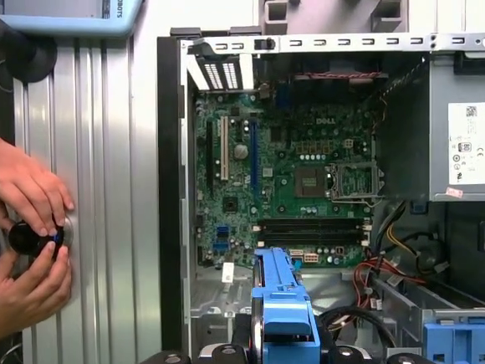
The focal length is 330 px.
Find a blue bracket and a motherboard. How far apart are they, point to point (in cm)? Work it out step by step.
Blue bracket: at (477, 346), depth ≈ 30.8 cm
Motherboard: at (289, 180), depth ≈ 46.0 cm
Difference in the image plane ≈ 23.2 cm
Depth difference = 46.0 - 30.8 = 15.2 cm
Distance = √(difference in the image plane² + depth difference²) = √(23.2² + 15.2²) = 27.7 cm
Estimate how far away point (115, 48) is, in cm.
48.0
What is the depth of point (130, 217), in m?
0.488
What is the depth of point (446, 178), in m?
0.316
